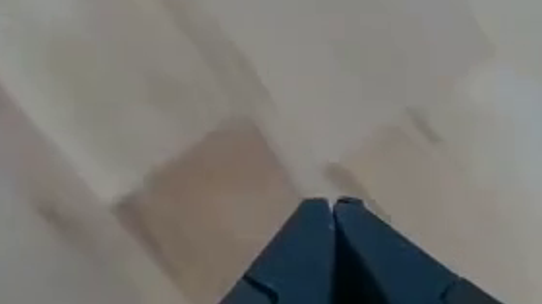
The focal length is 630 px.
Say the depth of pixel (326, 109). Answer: 13 cm
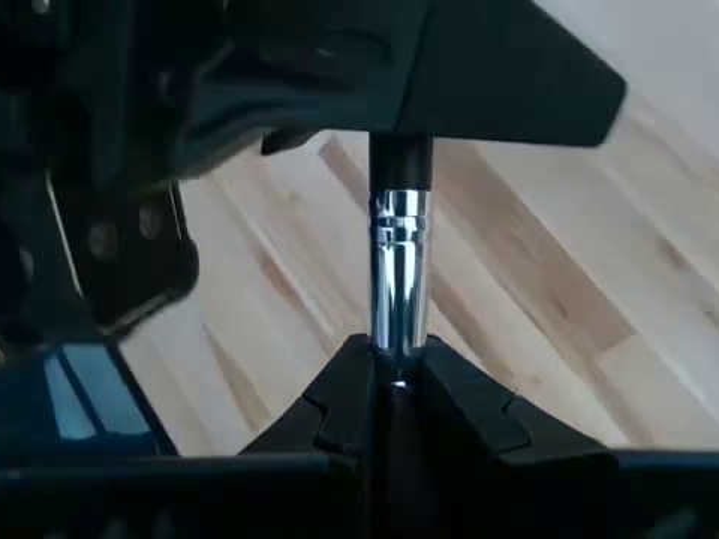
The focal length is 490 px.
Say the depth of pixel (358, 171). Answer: 35 cm
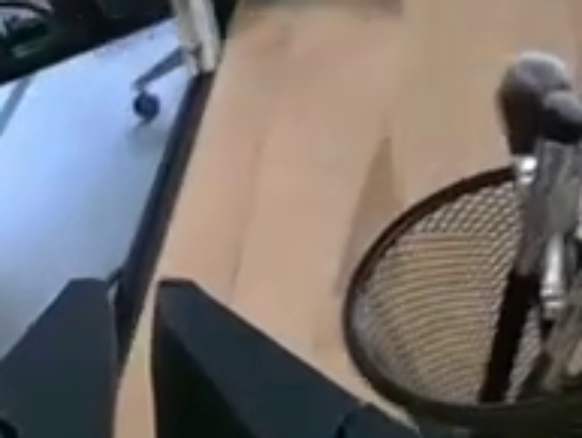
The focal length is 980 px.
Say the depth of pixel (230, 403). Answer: 8 cm
